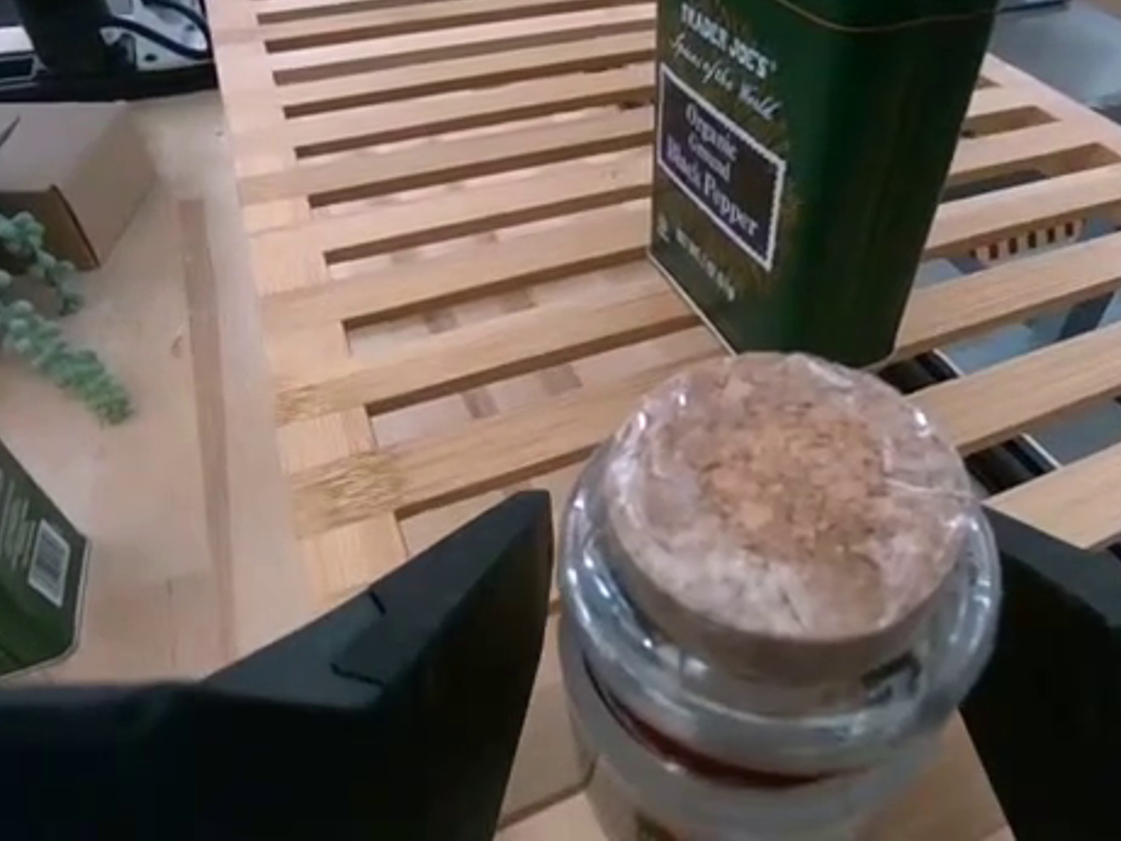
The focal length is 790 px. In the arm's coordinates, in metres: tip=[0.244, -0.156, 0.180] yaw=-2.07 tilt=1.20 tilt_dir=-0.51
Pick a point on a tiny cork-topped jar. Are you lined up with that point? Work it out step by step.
Tiny cork-topped jar: pixel (772, 475)
Where the gripper would land if lowered straight down: (723, 612)
Offset right in the image ≈ -0.002 m
Offset up in the image ≈ -0.023 m (measured in the arm's xy plane; from this camera angle, the point appears above the landing spot)
Image right, in the arm's axes = (cos(yaw), sin(yaw)) = (cos(-2.07), sin(-2.07)) = (-0.479, -0.878)
Image up, in the arm's axes = (-sin(yaw), cos(yaw)) = (0.878, -0.479)
Move = offset right · image right + offset up · image up = -0.002 · (-0.479, -0.878) + (-0.023) · (0.878, -0.479) = (-0.019, 0.013) m
Goal = tip + move = (0.244, -0.156) + (-0.019, 0.013) = (0.225, -0.143) m
Length of the move = √((-0.019)² + 0.013²) = 0.023 m
Lined up (within 0.02 m)? 0.023 ≥ 0.02, so no
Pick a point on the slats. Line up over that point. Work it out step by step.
Slats: pixel (1051, 353)
Where the gripper would land if lowered straight down: (723, 612)
Offset right in the image ≈ 0.074 m
Offset up in the image ≈ 0.064 m
Image right, in the arm's axes = (cos(yaw), sin(yaw)) = (cos(-2.07), sin(-2.07)) = (-0.479, -0.878)
Image up, in the arm's axes = (-sin(yaw), cos(yaw)) = (0.878, -0.479)
Move = offset right · image right + offset up · image up = 0.074 · (-0.479, -0.878) + 0.064 · (0.878, -0.479) = (0.021, -0.096) m
Goal = tip + move = (0.244, -0.156) + (0.021, -0.096) = (0.265, -0.252) m
Length of the move = √(0.021² + (-0.096)²) = 0.098 m
Lined up already (within 0.02 m)? 0.098 ≥ 0.02, so no
